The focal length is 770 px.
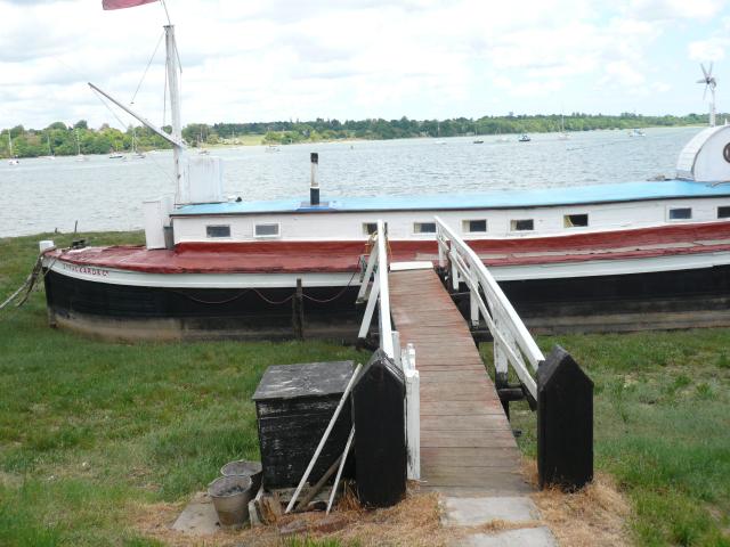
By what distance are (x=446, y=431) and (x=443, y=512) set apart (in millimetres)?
1767

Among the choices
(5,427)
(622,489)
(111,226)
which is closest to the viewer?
(622,489)

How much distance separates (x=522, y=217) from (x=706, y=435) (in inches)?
367

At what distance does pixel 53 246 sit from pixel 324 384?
1639 centimetres

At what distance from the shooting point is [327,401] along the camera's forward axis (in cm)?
629

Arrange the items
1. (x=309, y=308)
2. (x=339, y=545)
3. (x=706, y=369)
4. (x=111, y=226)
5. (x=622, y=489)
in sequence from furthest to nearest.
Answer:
(x=111, y=226) > (x=309, y=308) > (x=706, y=369) > (x=622, y=489) > (x=339, y=545)

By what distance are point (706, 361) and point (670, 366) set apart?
785mm

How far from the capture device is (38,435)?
1085cm

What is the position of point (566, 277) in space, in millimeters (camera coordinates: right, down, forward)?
(4434, 88, 16953)

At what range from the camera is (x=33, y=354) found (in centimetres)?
1628

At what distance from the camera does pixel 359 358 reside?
15.2 metres

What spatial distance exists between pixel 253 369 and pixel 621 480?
30.1 ft

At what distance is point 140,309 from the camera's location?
700 inches

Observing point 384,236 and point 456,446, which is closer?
point 456,446

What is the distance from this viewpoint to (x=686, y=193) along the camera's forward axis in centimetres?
1853

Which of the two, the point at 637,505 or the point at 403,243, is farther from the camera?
the point at 403,243

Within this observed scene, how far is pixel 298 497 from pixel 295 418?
626mm

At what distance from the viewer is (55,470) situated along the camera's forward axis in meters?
9.36

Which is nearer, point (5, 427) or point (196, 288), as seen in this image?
point (5, 427)

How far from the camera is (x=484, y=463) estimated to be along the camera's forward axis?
6719mm

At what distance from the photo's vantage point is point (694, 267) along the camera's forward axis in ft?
55.9

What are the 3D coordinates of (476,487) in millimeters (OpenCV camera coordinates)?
(908, 1745, 6281)

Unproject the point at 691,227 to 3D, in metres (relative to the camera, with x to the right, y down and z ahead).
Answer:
(7.64, -1.08, 18.00)
